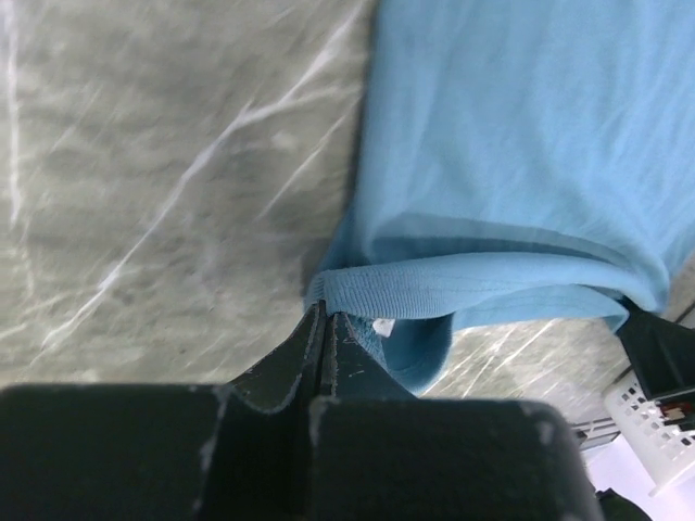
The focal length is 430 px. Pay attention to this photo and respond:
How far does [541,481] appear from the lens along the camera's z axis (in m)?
0.029

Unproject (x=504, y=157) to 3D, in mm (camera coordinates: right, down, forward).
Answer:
(72, -48, 192)

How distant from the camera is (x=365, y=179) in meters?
0.165

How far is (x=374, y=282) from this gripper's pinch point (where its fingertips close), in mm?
29

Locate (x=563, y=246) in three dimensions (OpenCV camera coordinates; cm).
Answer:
(13.0, -1.0, 25.3)

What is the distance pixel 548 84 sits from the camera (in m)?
0.178

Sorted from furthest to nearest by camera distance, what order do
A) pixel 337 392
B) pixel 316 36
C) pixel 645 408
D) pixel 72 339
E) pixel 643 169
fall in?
pixel 645 408 > pixel 643 169 > pixel 72 339 > pixel 316 36 > pixel 337 392

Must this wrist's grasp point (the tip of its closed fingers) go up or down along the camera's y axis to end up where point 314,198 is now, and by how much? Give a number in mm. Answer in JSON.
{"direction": "up", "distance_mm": 43}

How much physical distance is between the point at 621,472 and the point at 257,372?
854 mm

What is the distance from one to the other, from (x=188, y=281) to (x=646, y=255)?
303mm

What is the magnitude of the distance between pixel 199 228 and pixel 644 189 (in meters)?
0.264

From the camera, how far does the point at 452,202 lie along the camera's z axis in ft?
0.639

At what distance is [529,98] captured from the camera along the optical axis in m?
0.178

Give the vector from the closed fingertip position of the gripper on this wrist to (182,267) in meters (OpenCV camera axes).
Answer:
(-0.054, -0.016, 0.006)

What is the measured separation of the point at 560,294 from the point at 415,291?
0.500 feet

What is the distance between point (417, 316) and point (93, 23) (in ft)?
0.485

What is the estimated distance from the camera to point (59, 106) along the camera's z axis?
0.362 feet

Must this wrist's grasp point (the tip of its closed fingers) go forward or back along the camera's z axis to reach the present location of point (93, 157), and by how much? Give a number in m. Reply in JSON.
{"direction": "back", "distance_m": 0.028}

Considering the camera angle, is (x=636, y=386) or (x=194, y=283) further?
(x=636, y=386)

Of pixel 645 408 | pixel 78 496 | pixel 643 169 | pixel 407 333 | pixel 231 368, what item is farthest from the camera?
pixel 645 408

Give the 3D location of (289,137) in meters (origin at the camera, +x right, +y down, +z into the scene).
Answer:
(-0.019, -0.043, 0.144)

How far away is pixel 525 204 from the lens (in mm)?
218

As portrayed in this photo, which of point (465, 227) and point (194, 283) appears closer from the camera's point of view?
point (194, 283)

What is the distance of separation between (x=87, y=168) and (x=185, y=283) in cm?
5.4

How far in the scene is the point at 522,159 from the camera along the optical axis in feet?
0.646

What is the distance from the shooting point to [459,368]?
0.304 metres
